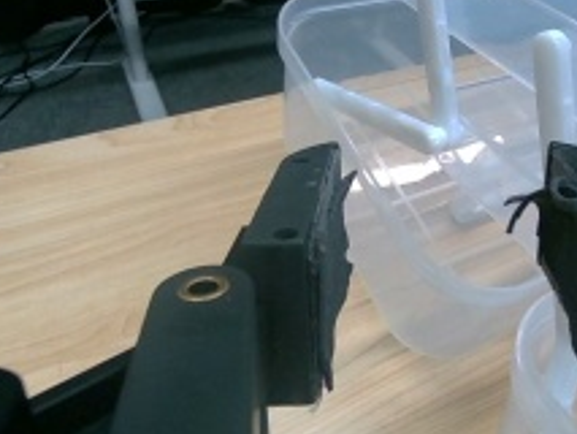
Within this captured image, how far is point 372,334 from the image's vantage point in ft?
1.04

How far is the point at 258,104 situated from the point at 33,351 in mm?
252

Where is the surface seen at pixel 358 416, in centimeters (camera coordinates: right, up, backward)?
(3.4, -9.5, -28.2)

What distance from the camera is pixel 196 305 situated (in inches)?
2.91

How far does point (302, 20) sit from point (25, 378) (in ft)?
0.72

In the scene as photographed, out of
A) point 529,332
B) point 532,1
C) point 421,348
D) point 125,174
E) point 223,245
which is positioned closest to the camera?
point 532,1

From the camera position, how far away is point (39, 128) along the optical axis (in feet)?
5.36

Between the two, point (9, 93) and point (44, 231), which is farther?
point (9, 93)

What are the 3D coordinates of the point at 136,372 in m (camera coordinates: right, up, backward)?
(-0.015, -0.016, -0.064)

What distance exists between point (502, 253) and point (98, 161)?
0.28 m

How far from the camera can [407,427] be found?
27.5cm

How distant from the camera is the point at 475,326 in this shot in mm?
251

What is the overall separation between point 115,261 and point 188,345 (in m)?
0.31

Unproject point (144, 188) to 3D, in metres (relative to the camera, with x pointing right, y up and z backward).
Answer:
(-0.092, 0.019, -0.413)

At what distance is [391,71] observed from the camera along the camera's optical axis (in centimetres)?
33.8

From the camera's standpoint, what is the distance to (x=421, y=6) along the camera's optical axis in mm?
190

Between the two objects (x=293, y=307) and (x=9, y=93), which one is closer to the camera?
(x=293, y=307)

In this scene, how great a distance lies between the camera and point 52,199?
16.08 inches

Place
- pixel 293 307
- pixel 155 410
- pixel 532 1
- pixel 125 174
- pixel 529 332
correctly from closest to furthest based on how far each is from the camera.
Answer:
pixel 155 410
pixel 293 307
pixel 532 1
pixel 529 332
pixel 125 174

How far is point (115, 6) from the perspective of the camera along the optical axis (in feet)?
5.41

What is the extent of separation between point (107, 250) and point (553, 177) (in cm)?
31.2

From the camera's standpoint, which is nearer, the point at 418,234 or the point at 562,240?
the point at 562,240
